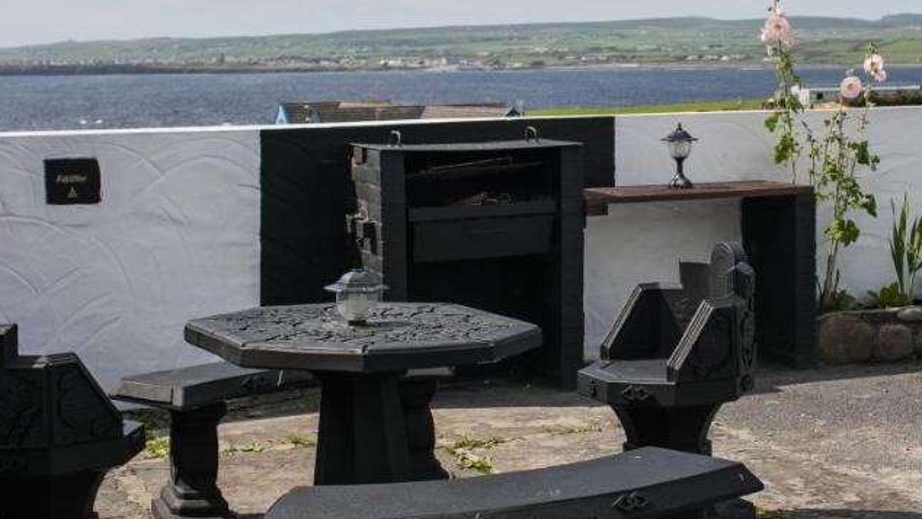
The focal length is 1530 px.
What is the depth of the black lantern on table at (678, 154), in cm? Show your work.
Edge pixels: (681, 123), (676, 188)
Physical size ~ 37.3 cm
Size in the image = sqrt((681 - 676)**2 + (188 - 123)**2) = 65 px
Depth = focal length * physical size / size in the image = 1530 * 37.3 / 65 = 878.0 cm
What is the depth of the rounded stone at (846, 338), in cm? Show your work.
Edge pixels: (816, 337), (874, 337)
Physical size ~ 33.0 cm
Size in the image = 874 - 816 = 58 px
Depth = focal length * physical size / size in the image = 1530 * 33.0 / 58 = 870.5 cm
